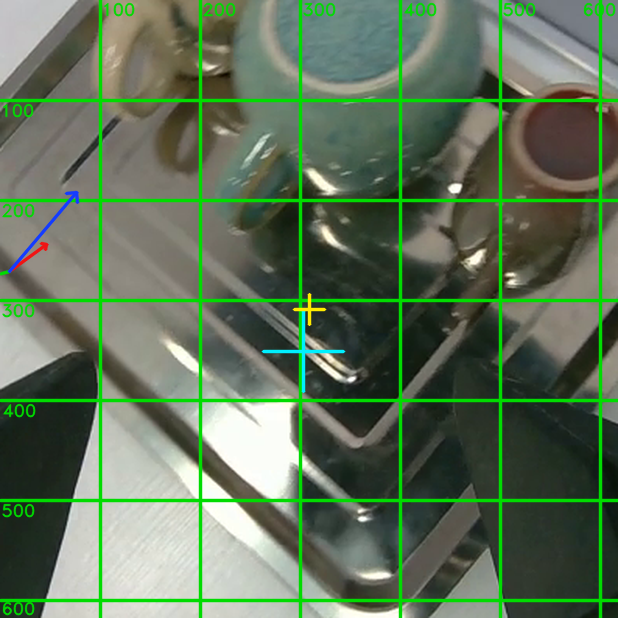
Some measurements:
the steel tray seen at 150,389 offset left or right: 6.5 cm left.
